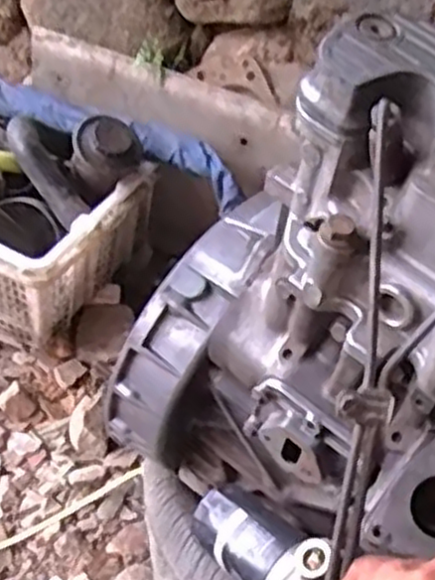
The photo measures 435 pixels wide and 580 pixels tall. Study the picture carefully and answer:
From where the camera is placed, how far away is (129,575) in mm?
917

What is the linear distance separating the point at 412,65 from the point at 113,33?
855 mm

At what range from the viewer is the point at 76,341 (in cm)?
122.0

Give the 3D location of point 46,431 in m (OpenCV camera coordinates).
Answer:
(-0.248, 0.206, 1.105)

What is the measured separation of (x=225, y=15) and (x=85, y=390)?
596 millimetres

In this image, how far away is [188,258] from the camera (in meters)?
0.723

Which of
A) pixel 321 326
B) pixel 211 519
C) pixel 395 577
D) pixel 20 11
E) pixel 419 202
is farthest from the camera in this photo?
pixel 20 11

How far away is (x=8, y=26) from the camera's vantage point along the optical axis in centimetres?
135.2

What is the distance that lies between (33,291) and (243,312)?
1.623 ft

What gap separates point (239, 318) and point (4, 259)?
0.519 m

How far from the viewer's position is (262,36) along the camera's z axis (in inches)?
46.68

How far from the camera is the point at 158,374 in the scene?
741 millimetres

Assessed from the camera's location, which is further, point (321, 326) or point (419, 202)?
point (321, 326)

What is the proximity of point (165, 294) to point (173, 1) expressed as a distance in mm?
653

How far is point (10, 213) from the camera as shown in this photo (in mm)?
1136

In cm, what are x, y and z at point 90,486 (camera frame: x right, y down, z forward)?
(-17.4, 27.0, 103.5)

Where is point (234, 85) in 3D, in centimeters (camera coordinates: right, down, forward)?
(2.8, -30.8, 121.5)

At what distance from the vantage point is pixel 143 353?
0.735 metres

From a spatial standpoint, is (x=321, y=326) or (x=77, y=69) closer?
(x=321, y=326)

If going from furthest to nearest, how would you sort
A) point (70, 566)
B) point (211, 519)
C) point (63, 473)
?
point (63, 473) > point (70, 566) > point (211, 519)

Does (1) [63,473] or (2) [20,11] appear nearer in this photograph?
(1) [63,473]

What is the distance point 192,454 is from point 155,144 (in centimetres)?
56.9

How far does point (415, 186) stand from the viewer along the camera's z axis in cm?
49.0
